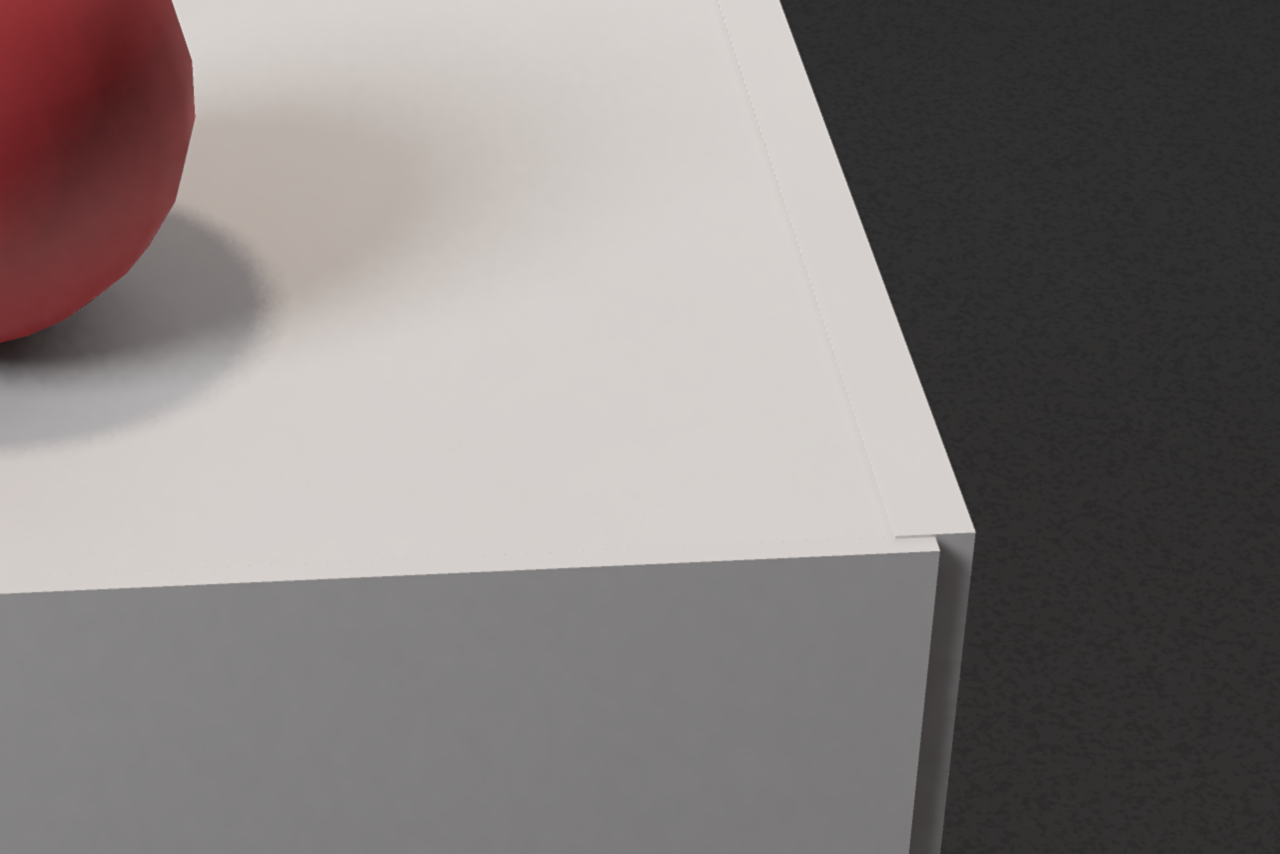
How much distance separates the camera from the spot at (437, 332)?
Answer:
The camera is 19.2 in from the spot at (437, 332).
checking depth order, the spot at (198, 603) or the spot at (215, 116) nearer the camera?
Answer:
The spot at (198, 603) is the nearer one.
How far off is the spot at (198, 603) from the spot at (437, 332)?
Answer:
Best guess: 3.0 in.
